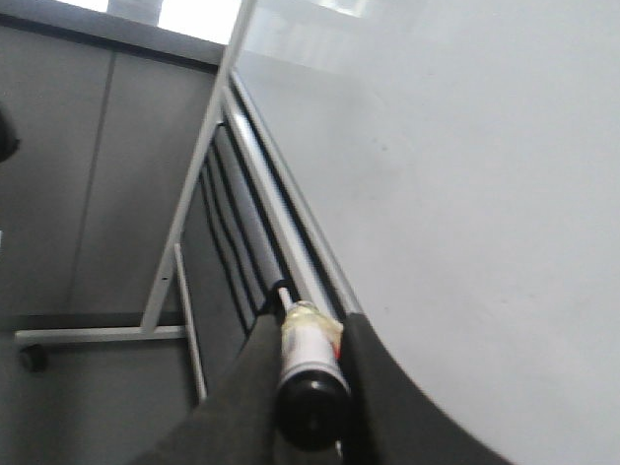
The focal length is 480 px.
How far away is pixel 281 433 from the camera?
0.092m

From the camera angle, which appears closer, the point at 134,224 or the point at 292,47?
the point at 292,47

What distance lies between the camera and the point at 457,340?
13.09 inches

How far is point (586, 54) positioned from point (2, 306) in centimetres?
120.0

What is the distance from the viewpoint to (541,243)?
0.282 meters

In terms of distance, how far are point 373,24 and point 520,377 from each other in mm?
332

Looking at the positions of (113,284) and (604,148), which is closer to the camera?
(604,148)

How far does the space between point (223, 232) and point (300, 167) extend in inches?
9.68

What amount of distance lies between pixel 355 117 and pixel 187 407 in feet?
3.252

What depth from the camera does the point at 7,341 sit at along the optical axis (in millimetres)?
1177

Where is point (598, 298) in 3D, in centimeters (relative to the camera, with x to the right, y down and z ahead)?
(15.0, 3.4, 25.2)

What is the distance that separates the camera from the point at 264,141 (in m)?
0.647

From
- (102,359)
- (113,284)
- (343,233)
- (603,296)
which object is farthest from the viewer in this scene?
(102,359)

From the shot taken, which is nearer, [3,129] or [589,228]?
[589,228]

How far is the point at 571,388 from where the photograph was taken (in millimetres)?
263

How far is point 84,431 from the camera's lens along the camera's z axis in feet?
3.582

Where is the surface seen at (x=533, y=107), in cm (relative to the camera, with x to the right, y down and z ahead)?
(13.6, -7.6, 29.1)

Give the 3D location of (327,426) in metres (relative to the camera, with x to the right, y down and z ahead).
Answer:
(0.003, 0.035, 0.089)

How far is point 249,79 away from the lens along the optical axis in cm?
73.5

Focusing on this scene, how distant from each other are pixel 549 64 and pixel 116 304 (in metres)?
1.120

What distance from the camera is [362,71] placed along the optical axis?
18.19 inches

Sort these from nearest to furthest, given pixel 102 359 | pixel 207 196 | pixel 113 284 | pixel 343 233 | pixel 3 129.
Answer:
1. pixel 3 129
2. pixel 343 233
3. pixel 207 196
4. pixel 113 284
5. pixel 102 359

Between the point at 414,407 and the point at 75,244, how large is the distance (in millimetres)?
1083
